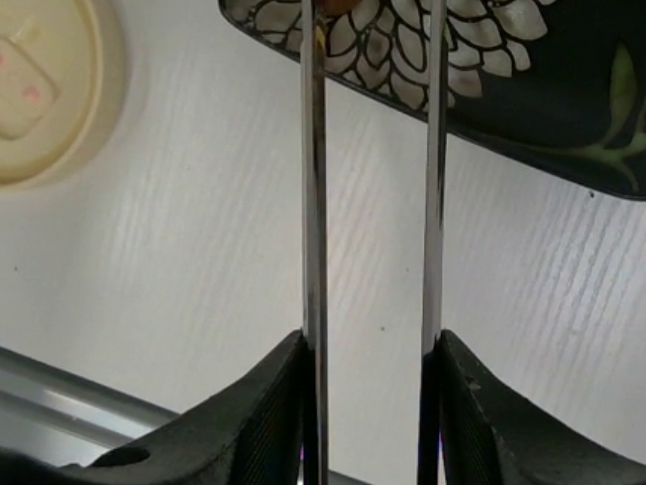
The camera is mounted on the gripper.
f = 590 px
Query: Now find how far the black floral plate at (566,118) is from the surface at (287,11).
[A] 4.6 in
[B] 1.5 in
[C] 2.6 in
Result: [A] 4.6 in
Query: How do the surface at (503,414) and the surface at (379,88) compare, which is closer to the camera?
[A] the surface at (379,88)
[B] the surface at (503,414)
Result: [B] the surface at (503,414)
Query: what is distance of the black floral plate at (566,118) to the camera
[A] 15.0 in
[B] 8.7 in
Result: [B] 8.7 in
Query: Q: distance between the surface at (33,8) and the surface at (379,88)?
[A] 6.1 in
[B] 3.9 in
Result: [A] 6.1 in
